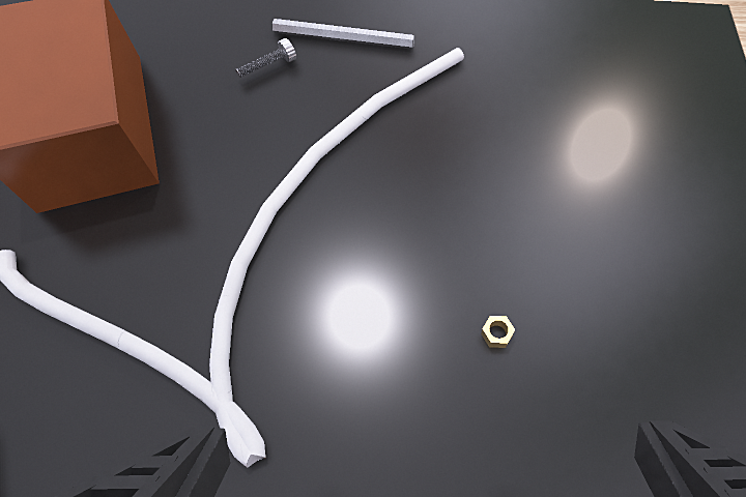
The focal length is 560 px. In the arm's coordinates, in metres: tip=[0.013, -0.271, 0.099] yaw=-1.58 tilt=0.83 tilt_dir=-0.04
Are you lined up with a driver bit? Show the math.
Driver bit: at (343, 33)
Where the gripper would land if lowered straight down: (423, 489)
Error right in the picture ≈ -0.036 m
Error up in the picture ≈ 0.191 m
Picture right, in the arm's axes = (cos(yaw), sin(yaw)) = (cos(-1.58), sin(-1.58)) = (-0.009, -1.000)
Picture up, in the arm's axes = (-sin(yaw), cos(yaw)) = (1.000, -0.009)
Move = error right * picture right + error up * picture up = -0.036 * (-0.009, -1.000) + 0.191 * (1.000, -0.009) = (0.191, 0.034) m
Goal = tip + move = (0.013, -0.271) + (0.191, 0.034) = (0.204, -0.237) m
Length of the move = sqrt(0.191^2 + 0.034^2) = 0.194 m
Lined up (within 0.02 m)? 0.194 >= 0.02, so no
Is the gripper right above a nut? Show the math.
Nut: at (501, 323)
Where the gripper would land if lowered straight down: (423, 489)
Error right in the picture ≈ 0.027 m
Error up in the picture ≈ 0.052 m
Picture right, in the arm's axes = (cos(yaw), sin(yaw)) = (cos(-1.58), sin(-1.58)) = (-0.009, -1.000)
Picture up, in the arm's axes = (-sin(yaw), cos(yaw)) = (1.000, -0.009)
Move = error right * picture right + error up * picture up = 0.027 * (-0.009, -1.000) + 0.052 * (1.000, -0.009) = (0.052, -0.027) m
Goal = tip + move = (0.013, -0.271) + (0.052, -0.027) = (0.065, -0.298) m
Length of the move = sqrt(0.052^2 + (-0.027)^2) = 0.059 m
Lined up (within 0.02 m)? 0.059 >= 0.02, so no
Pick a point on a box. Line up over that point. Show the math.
Box: at (70, 105)
Where the gripper would land if lowered straight down: (423, 489)
Error right in the picture ≈ -0.119 m
Error up in the picture ≈ 0.117 m
Picture right, in the arm's axes = (cos(yaw), sin(yaw)) = (cos(-1.58), sin(-1.58)) = (-0.009, -1.000)
Picture up, in the arm's axes = (-sin(yaw), cos(yaw)) = (1.000, -0.009)
Move = error right * picture right + error up * picture up = -0.119 * (-0.009, -1.000) + 0.117 * (1.000, -0.009) = (0.118, 0.118) m
Goal = tip + move = (0.013, -0.271) + (0.118, 0.118) = (0.131, -0.153) m
Length of the move = sqrt(0.118^2 + 0.118^2) = 0.167 m
Lined up to begin with (within 0.02 m)? 0.167 >= 0.02, so no
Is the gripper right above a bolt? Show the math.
Bolt: at (269, 58)
Where the gripper would land if lowered straight down: (423, 489)
Error right in the picture ≈ -0.067 m
Error up in the picture ≈ 0.172 m
Picture right, in the arm's axes = (cos(yaw), sin(yaw)) = (cos(-1.58), sin(-1.58)) = (-0.009, -1.000)
Picture up, in the arm's axes = (-sin(yaw), cos(yaw)) = (1.000, -0.009)
Move = error right * picture right + error up * picture up = -0.067 * (-0.009, -1.000) + 0.172 * (1.000, -0.009) = (0.173, 0.065) m
Goal = tip + move = (0.013, -0.271) + (0.173, 0.065) = (0.186, -0.206) m
Length of the move = sqrt(0.173^2 + 0.065^2) = 0.185 m
Lined up (within 0.02 m)? 0.185 >= 0.02, so no
